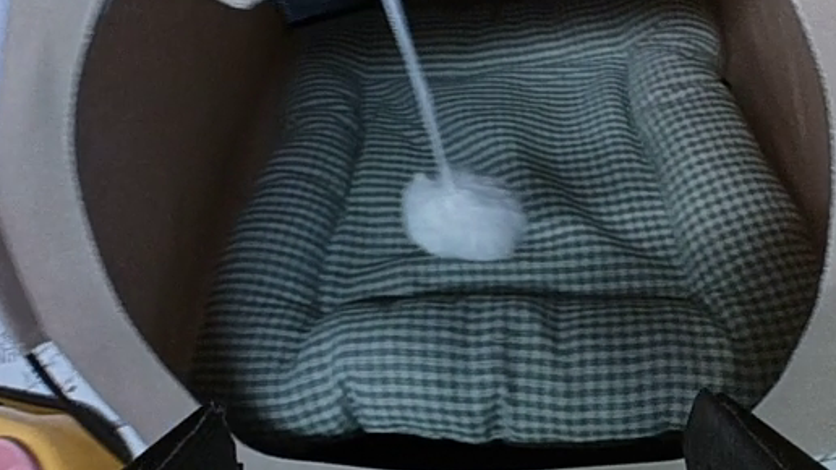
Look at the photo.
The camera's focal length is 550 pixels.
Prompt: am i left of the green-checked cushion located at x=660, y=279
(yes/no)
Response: Yes.

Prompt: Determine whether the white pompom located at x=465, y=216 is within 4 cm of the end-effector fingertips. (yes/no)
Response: No.

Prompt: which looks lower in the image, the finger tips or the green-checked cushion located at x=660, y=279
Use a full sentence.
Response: The finger tips are lower in the image.

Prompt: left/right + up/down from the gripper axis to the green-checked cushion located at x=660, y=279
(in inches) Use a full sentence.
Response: To center the green-checked cushion located at x=660, y=279 on the tool axis, the gripper moves 4.1 in to the right and 3.3 in down.

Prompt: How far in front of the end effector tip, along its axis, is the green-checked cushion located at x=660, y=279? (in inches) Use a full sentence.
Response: Moving straight along its axis, the tool tip reaches the level of the green-checked cushion located at x=660, y=279 after 5.9 in.

